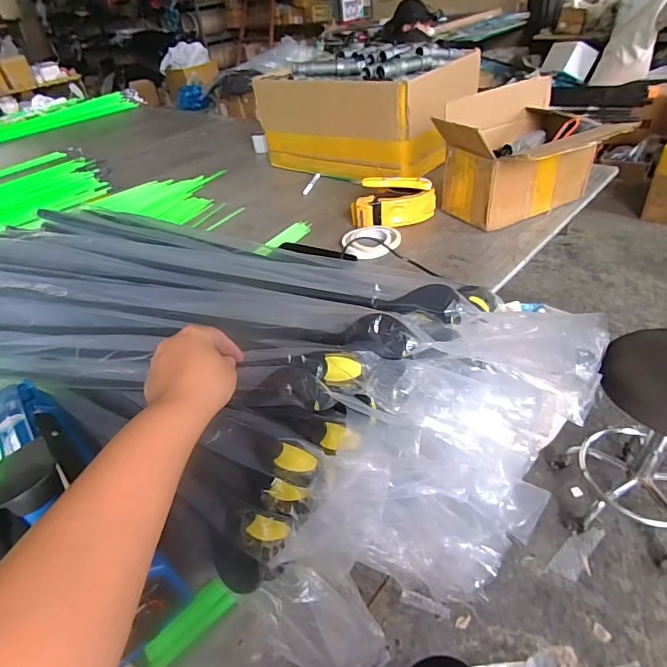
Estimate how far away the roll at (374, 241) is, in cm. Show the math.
Edge pixels: (341, 247), (401, 239)
Physical size ≈ 11.6 cm
Size in the image = √((401 - 341)² + (247 - 239)²) = 61 px
Focal length ≈ 440 px
Depth = focal length × physical size / size in the image = 440 × 11.6 / 61 = 83.7 cm
